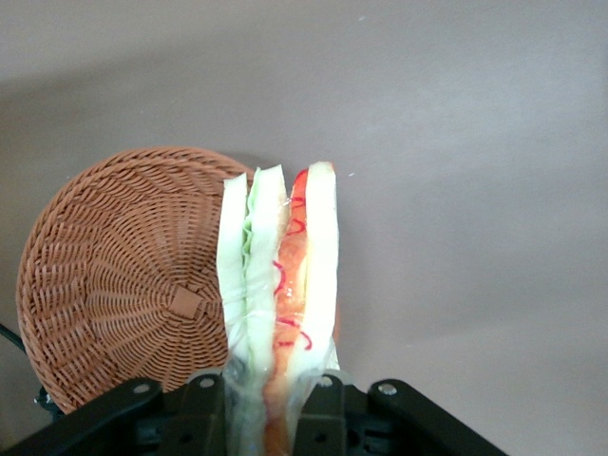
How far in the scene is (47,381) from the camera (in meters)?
0.342

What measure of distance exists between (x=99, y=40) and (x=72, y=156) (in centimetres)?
11.5

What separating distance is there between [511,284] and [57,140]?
18.55 inches

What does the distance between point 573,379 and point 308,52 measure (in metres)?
0.409

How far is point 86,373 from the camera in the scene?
1.186 ft

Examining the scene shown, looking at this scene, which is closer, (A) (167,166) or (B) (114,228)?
(A) (167,166)

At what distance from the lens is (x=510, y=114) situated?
1.101 feet

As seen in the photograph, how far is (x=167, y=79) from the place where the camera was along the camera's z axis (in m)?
0.352

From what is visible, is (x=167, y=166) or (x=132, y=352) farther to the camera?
(x=132, y=352)

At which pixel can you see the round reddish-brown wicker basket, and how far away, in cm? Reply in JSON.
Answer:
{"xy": [114, 275], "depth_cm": 36.2}

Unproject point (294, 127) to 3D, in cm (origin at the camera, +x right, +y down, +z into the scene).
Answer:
(-1.1, -10.0, 35.0)

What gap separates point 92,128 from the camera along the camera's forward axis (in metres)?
0.363

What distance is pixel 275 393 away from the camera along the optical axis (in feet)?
0.390

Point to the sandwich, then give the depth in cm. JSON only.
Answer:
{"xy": [282, 285], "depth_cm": 14.0}

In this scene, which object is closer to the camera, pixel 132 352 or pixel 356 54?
pixel 356 54

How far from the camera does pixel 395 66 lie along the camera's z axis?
0.337 meters

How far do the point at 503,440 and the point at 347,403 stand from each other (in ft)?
1.208

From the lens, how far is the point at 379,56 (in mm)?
337

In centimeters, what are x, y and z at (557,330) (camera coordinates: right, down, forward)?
(24.5, 9.5, 35.8)
